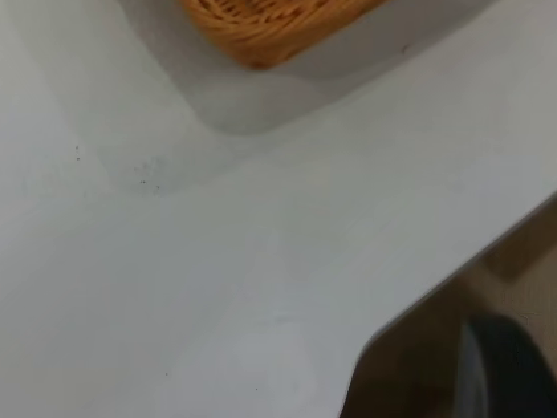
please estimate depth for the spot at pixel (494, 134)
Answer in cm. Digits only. 47.0
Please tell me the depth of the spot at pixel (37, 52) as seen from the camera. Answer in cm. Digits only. 49.6
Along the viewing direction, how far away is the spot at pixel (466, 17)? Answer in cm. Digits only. 50.2
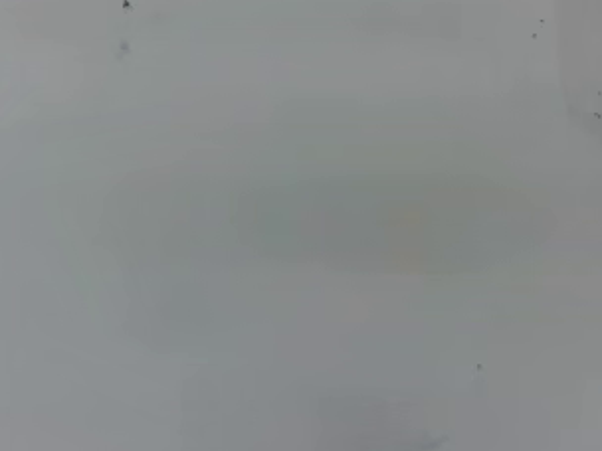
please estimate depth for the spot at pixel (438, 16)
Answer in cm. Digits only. 48.1
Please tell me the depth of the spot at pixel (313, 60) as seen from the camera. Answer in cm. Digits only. 47.5
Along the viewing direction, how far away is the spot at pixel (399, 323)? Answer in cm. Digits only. 43.4
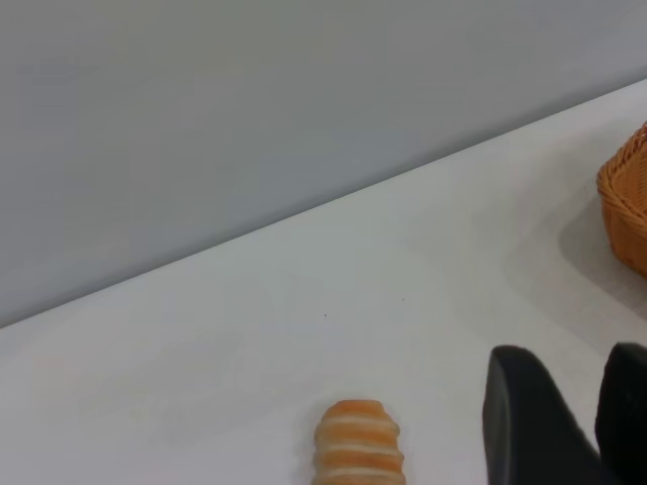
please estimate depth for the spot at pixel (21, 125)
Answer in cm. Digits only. 45.8
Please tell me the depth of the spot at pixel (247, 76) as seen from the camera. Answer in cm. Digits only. 50.6
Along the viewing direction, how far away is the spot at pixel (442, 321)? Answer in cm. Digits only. 54.0
